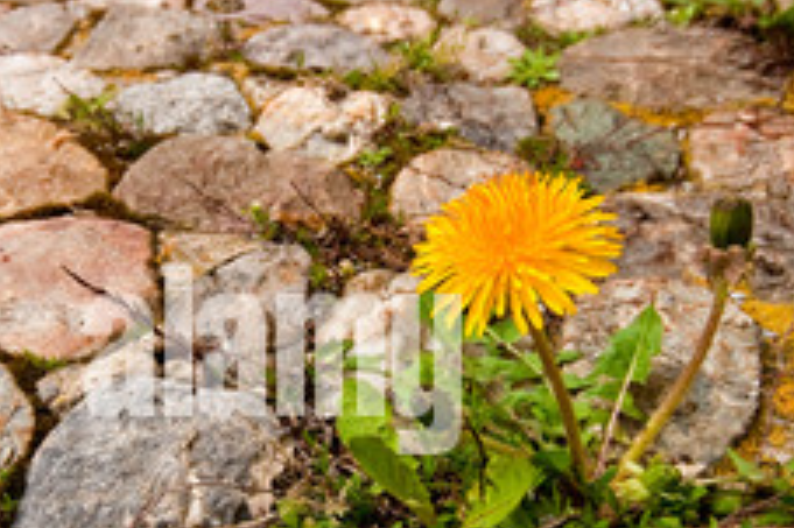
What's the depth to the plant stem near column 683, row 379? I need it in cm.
22.5
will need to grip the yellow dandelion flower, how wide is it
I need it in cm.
4.6
